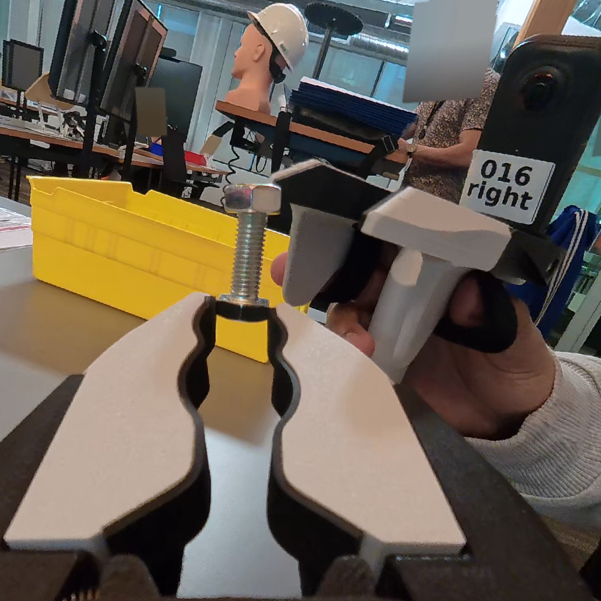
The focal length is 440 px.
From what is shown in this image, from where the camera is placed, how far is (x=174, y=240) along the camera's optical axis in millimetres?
394

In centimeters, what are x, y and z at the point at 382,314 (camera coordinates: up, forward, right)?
(-0.6, 17.3, 2.9)

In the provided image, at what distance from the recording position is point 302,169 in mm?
151

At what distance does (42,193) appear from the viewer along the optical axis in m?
0.397

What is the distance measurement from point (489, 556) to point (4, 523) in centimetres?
7.1

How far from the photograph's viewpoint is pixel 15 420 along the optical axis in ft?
0.769

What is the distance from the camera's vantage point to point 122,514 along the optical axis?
0.061 m

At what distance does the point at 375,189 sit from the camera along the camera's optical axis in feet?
0.597

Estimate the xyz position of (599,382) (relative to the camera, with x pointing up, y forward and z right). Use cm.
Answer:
(-5.5, 30.2, 18.5)

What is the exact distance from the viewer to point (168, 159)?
11.516 feet

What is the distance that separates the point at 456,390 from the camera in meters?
0.251

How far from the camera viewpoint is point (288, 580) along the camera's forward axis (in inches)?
7.96

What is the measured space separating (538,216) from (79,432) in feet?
0.761

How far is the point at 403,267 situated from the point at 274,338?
0.062 metres

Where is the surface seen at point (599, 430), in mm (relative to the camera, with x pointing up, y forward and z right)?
(-80, 284, 176)
